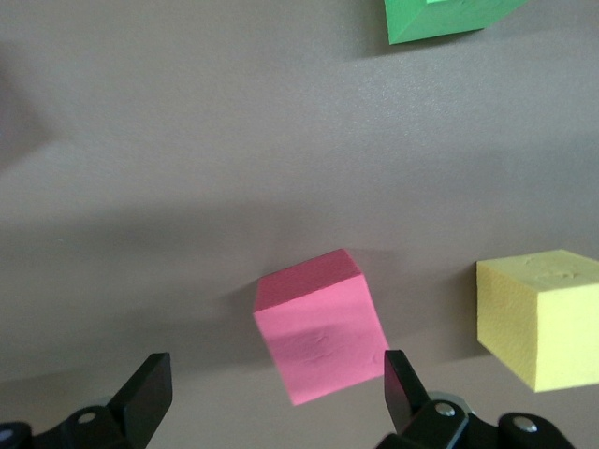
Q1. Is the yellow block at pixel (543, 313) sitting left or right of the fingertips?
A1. Confirmed: right.

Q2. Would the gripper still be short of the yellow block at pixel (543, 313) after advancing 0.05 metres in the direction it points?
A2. No

